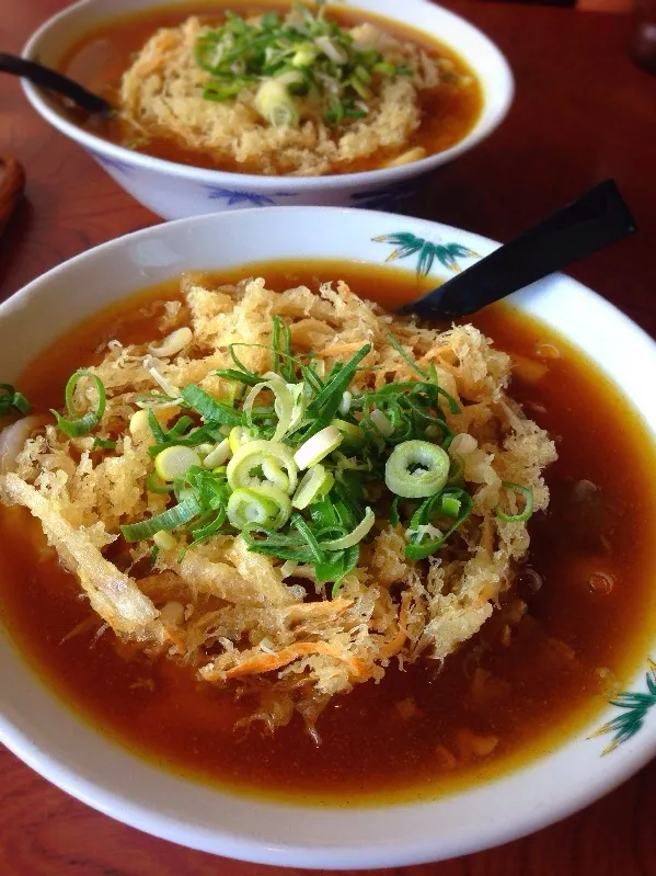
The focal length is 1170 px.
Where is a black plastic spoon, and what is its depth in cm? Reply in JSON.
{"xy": [532, 254], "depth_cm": 40.7}
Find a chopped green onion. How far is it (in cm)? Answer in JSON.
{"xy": [162, 521], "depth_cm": 34.4}
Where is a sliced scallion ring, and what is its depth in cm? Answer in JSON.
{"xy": [263, 461], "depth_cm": 34.2}
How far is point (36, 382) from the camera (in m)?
0.386
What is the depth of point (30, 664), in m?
0.328
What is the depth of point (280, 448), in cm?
34.2
